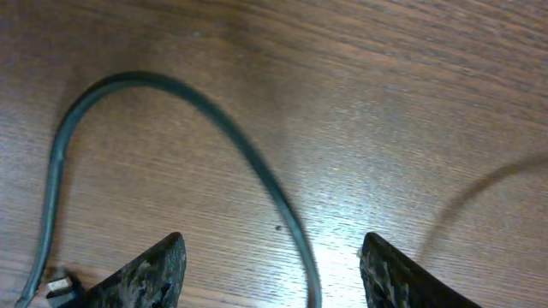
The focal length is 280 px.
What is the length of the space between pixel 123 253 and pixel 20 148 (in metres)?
0.075

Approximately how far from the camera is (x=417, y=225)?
0.533 ft

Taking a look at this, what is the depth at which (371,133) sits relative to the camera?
5.65 inches

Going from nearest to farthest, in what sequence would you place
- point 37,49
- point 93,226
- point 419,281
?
point 419,281, point 37,49, point 93,226

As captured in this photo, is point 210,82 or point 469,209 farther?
point 469,209

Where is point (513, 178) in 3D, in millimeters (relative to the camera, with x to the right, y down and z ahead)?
(137, 15, 156)

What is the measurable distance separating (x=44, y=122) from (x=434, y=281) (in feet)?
0.552

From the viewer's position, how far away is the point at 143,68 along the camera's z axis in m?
0.128

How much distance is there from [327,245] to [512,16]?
14.7cm

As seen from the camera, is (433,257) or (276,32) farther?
(433,257)

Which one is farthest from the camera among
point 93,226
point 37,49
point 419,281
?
point 93,226

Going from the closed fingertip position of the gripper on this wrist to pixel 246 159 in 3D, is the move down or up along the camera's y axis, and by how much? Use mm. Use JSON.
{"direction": "up", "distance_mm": 31}

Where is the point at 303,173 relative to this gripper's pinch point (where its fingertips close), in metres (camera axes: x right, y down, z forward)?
(0.017, -0.024, 0.053)

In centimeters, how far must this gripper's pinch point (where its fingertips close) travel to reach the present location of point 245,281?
8.6

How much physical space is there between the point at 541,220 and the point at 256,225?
0.172 metres

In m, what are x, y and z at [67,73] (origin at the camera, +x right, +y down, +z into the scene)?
(-0.094, -0.037, 0.126)

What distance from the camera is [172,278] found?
3.24 inches

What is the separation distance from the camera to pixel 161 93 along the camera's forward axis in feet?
0.432

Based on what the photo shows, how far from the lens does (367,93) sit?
137 mm

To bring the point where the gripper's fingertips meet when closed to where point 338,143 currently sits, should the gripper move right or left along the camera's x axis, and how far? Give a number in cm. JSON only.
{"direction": "right", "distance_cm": 3.5}

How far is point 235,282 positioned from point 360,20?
0.520 feet

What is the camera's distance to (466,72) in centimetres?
13.7

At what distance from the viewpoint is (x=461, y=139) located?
147 mm

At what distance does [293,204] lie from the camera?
0.503 feet

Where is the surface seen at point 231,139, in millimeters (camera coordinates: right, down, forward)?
(-20, -6, 139)

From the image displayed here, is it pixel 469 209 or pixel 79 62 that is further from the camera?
pixel 469 209

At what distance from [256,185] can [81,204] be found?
0.093 metres
